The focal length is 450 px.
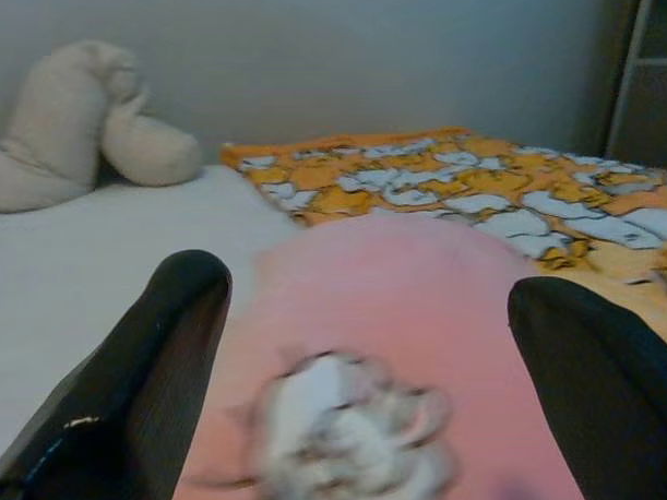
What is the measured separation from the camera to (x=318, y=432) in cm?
17.6

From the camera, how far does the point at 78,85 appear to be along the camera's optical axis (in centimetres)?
89.4

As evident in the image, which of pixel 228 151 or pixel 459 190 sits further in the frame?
pixel 228 151

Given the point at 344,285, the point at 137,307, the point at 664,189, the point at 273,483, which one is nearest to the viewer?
the point at 137,307

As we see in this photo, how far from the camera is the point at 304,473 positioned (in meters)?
0.17

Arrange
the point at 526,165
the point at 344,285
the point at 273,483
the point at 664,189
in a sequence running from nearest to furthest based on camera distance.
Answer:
1. the point at 273,483
2. the point at 344,285
3. the point at 664,189
4. the point at 526,165

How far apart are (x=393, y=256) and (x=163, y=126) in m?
0.86

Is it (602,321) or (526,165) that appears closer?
(602,321)

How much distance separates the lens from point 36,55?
0.95 m

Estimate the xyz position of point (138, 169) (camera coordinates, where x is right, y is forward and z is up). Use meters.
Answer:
(-0.418, 0.955, 0.171)

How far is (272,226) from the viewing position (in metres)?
0.76

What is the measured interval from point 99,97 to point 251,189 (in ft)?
1.19

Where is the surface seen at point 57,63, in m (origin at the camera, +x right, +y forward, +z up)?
(-0.553, 0.891, 0.373)

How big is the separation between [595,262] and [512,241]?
0.349 ft

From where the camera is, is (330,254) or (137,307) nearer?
(137,307)

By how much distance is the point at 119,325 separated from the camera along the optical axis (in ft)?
0.24

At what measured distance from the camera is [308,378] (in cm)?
19.8

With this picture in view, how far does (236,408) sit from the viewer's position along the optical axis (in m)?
0.19

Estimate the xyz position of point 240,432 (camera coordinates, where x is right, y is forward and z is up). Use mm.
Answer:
(-38, 181, -74)

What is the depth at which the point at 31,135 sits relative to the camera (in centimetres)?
88.6

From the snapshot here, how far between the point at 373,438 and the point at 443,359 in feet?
0.18

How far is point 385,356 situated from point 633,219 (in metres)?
0.67

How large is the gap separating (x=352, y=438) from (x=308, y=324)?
7.0 centimetres
